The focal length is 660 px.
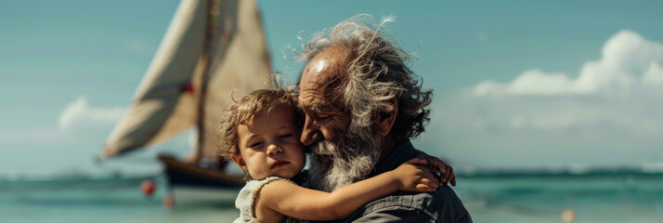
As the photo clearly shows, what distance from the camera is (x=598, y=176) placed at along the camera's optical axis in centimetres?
5000

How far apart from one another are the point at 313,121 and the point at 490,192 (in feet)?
110

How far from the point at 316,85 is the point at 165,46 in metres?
25.2

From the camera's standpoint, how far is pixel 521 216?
1831cm

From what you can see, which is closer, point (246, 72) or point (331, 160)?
point (331, 160)

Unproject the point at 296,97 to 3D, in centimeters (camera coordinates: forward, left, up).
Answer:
(199, 11, 4)

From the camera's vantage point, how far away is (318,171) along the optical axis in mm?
1940

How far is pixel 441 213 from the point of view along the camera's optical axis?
170 cm

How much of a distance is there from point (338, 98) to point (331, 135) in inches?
4.5

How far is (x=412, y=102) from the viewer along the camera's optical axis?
1.87 m

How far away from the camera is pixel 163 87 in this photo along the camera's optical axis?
2553 centimetres

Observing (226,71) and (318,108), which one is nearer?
(318,108)

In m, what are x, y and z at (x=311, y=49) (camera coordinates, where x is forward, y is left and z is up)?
(1.97, 0.06, 0.18)

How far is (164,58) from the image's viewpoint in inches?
1009

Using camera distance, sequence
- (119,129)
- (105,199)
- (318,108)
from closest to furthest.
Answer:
(318,108)
(119,129)
(105,199)

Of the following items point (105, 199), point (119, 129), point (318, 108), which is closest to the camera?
point (318, 108)

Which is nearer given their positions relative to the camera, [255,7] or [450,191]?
[450,191]

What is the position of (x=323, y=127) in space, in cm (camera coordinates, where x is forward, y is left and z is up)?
(183, 2, -5)

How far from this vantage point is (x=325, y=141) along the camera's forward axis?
6.10 feet

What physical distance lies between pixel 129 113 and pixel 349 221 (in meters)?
24.8

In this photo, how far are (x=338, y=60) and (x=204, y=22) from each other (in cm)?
2572

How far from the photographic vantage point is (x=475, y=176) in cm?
5922

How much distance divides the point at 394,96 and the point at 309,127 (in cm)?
27
